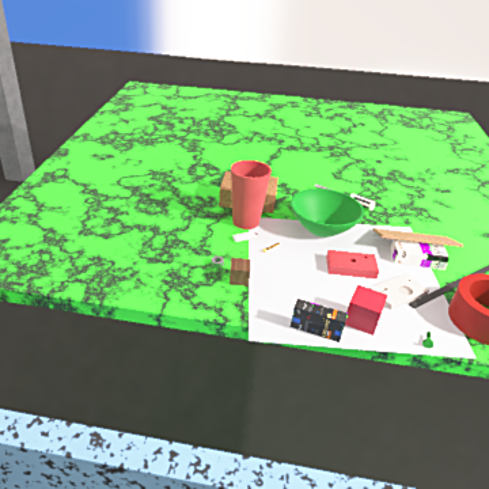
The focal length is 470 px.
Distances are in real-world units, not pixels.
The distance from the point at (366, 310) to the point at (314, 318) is 0.07 m.
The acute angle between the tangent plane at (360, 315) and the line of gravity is 0 degrees.
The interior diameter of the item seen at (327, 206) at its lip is 0.12 m.
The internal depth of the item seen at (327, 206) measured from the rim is 0.05 m.
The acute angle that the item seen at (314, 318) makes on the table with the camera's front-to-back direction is 74 degrees.
